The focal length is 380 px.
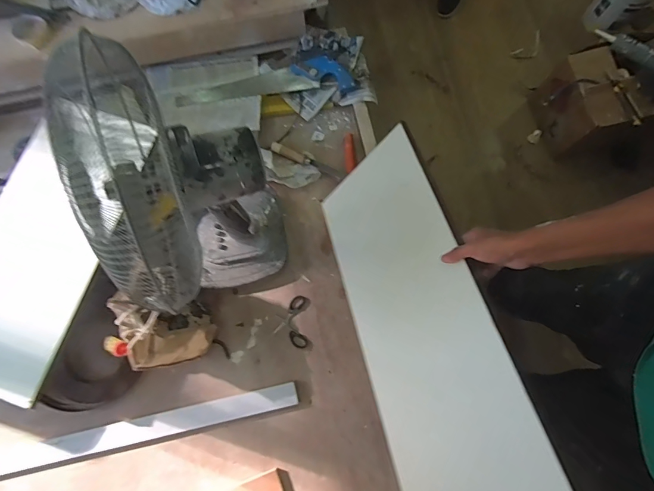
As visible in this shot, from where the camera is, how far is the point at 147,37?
953mm

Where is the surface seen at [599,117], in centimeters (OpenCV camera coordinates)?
(86.7, -40.9, 119.8)

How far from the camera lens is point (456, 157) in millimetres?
1450

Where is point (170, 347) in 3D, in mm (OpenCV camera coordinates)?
(-346, 224, 829)

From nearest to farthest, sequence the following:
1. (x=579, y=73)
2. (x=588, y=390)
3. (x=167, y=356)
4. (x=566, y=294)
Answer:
(x=588, y=390) < (x=566, y=294) < (x=167, y=356) < (x=579, y=73)

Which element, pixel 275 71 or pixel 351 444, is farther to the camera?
pixel 275 71

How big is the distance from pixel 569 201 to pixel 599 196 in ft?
0.407

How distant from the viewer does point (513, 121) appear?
148.5 centimetres

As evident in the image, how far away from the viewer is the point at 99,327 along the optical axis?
961mm

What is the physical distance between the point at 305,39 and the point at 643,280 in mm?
966

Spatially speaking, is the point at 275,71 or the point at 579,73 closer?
the point at 275,71

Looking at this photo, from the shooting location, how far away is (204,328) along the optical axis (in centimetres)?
91.0

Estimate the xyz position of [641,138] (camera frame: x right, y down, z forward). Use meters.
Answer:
(1.141, -0.387, 1.364)

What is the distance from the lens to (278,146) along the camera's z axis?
41.48 inches

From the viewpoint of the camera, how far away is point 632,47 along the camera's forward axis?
120.6 cm

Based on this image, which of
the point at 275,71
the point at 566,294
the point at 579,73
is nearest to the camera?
the point at 566,294

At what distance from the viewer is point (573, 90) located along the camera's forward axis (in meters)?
1.231

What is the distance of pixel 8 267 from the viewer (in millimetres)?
916

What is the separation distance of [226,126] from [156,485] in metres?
0.900

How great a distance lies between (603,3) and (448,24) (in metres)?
0.563

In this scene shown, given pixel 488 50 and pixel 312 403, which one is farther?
pixel 488 50

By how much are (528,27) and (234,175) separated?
155.6cm

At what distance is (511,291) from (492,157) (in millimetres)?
729
